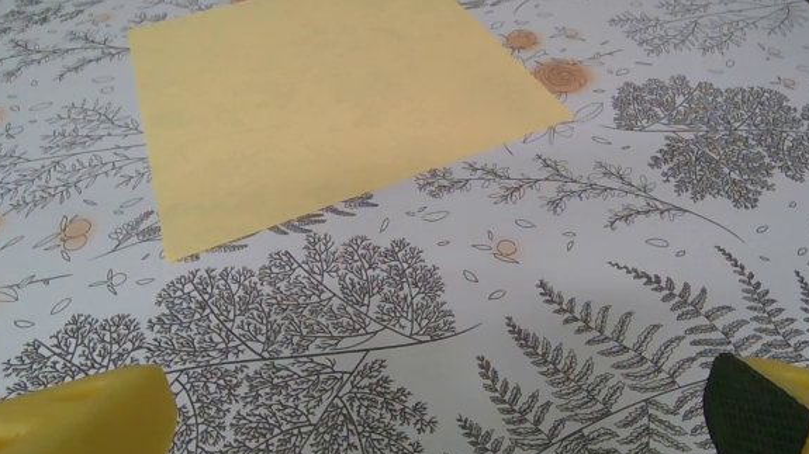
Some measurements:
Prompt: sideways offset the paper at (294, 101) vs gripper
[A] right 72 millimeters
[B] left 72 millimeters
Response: [B]

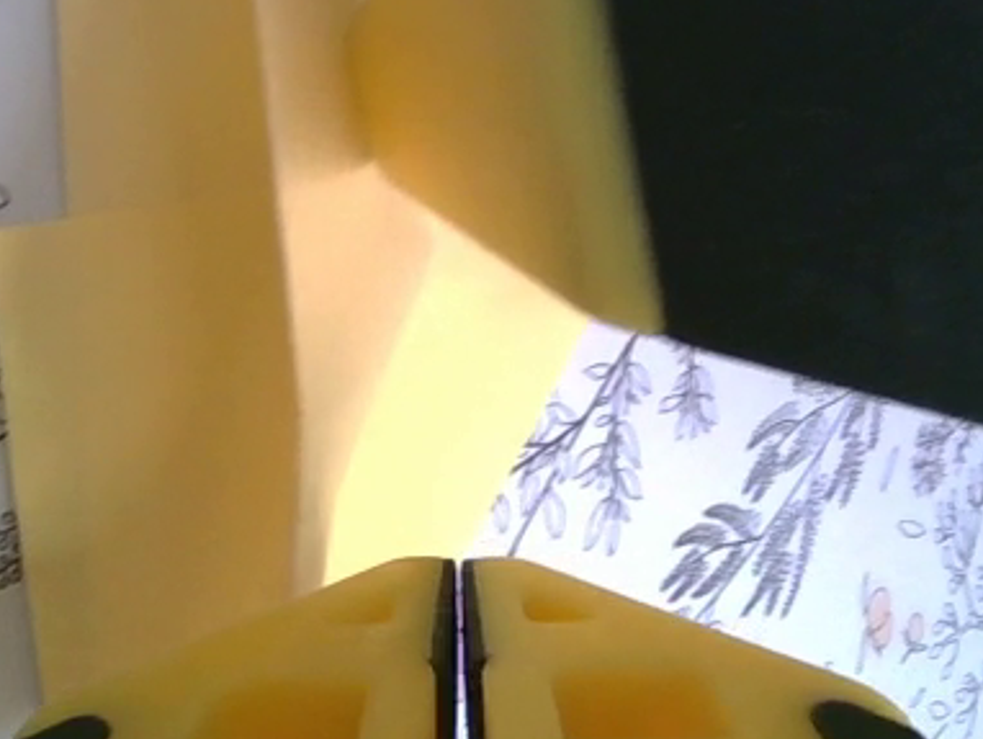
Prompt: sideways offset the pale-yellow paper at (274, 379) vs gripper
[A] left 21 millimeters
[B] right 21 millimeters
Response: [A]

